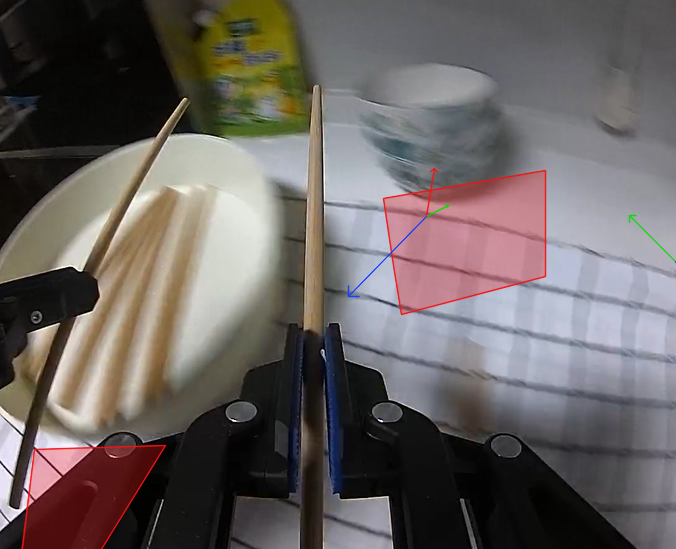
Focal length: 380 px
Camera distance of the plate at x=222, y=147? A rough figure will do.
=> It's about 30 cm away.
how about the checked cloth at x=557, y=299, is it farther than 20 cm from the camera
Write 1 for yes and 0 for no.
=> 1
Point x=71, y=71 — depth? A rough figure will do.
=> Roughly 39 cm.
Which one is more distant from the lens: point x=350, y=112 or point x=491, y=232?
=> I think point x=350, y=112.
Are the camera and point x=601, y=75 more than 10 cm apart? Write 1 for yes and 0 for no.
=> 1
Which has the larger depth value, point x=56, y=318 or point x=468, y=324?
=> Point x=468, y=324, it's more distant.
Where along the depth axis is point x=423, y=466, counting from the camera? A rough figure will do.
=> 6 cm or so.
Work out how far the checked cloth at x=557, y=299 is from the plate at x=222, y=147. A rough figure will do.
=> roughly 30 cm
